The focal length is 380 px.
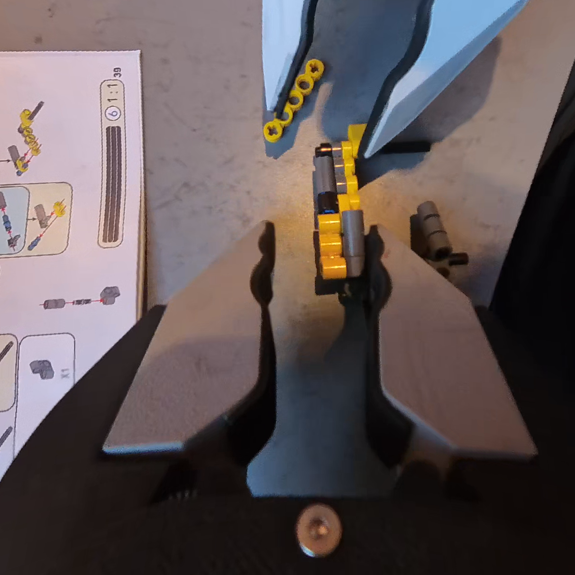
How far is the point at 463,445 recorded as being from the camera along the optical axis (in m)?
0.063

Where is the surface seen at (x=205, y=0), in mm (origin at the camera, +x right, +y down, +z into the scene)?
(-34, -122, 157)

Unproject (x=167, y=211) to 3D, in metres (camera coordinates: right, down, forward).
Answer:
(-0.047, -0.032, 0.157)

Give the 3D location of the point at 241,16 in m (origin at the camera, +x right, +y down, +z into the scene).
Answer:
(-0.019, -0.116, 0.157)

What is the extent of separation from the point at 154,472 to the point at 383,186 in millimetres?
131

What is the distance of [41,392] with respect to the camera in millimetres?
144

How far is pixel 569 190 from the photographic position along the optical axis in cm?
21.0

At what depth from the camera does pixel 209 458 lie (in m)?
0.068

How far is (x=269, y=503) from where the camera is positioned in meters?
0.055

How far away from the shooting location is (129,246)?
15.0cm

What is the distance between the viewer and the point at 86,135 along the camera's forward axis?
0.514ft

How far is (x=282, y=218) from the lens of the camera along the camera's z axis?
6.13 inches

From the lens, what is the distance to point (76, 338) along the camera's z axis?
0.146 m
